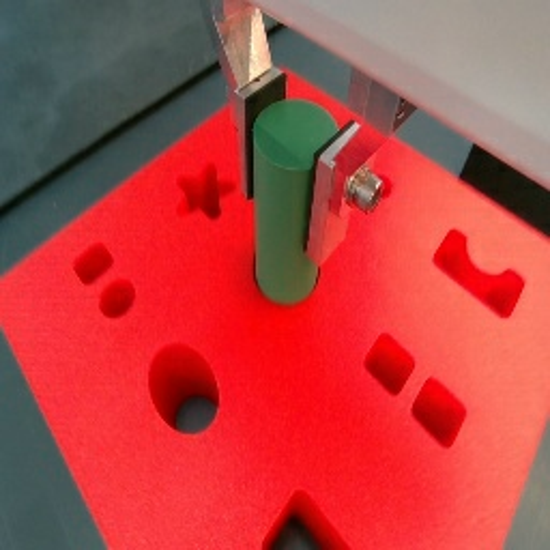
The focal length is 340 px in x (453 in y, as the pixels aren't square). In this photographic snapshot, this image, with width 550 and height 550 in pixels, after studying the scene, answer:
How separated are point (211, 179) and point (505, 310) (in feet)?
0.589

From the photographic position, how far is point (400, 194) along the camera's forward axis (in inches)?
7.93

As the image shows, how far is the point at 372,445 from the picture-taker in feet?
0.449

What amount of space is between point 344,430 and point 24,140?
29.4 centimetres

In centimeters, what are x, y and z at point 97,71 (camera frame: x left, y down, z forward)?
(15.2, -13.7, 29.6)

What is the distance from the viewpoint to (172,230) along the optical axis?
191 millimetres

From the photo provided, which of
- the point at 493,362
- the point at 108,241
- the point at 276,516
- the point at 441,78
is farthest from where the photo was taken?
the point at 108,241

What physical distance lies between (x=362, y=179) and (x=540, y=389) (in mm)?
115

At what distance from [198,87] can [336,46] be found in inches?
11.85

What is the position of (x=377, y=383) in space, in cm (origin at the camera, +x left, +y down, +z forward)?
(-4.8, 3.5, 14.9)

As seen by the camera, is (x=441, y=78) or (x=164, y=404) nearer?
(x=441, y=78)

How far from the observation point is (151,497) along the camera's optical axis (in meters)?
0.129

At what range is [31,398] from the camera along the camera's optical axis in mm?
199

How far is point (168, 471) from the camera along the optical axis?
0.438ft

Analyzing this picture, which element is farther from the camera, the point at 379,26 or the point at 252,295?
the point at 252,295

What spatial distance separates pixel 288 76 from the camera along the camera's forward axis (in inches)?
10.04

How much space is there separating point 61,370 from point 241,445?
0.088m

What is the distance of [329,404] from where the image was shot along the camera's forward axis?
14.5 centimetres

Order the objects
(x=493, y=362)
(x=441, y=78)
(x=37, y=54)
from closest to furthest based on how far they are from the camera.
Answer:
(x=441, y=78), (x=493, y=362), (x=37, y=54)

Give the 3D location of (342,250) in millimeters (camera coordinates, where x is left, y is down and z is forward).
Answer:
(-40, -11, 183)

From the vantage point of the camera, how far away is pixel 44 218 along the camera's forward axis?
266mm

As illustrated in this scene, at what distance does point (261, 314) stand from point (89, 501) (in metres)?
0.091

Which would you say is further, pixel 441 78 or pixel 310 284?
pixel 310 284
